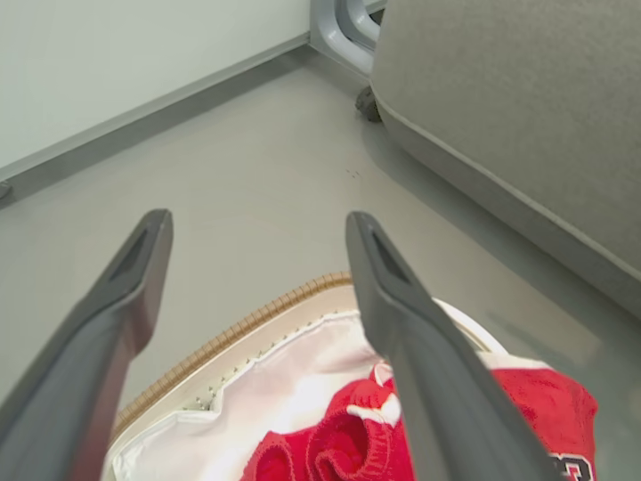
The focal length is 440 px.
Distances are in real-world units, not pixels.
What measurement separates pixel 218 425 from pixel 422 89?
39.9cm

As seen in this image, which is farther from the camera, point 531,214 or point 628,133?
point 531,214

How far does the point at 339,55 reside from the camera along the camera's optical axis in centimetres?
69.2

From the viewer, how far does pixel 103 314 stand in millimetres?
71

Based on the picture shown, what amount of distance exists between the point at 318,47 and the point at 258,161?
23.6cm

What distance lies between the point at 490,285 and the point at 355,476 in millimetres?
314

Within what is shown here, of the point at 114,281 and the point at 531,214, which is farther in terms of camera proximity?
the point at 531,214

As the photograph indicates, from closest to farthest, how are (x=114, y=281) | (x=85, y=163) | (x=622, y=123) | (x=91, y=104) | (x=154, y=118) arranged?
(x=114, y=281)
(x=622, y=123)
(x=91, y=104)
(x=85, y=163)
(x=154, y=118)

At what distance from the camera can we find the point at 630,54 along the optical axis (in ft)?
1.125

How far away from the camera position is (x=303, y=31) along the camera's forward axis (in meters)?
0.706

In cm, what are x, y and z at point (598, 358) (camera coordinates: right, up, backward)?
(28.7, -12.2, -50.7)

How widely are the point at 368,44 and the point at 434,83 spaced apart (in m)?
0.300

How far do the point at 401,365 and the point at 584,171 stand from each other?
0.402 meters

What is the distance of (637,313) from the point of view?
48.3 centimetres

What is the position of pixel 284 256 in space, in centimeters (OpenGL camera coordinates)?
(-4.5, -1.9, -55.0)

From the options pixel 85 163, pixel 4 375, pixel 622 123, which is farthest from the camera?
pixel 85 163

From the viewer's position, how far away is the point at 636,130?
1.190 ft

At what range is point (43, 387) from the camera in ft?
0.191

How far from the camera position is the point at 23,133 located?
1.606 feet

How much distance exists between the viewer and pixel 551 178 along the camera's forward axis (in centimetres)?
43.8

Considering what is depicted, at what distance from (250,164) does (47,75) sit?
0.973 feet

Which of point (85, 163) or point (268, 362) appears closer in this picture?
point (268, 362)

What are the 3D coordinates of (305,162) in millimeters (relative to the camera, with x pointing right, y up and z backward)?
(-21, 116, -642)
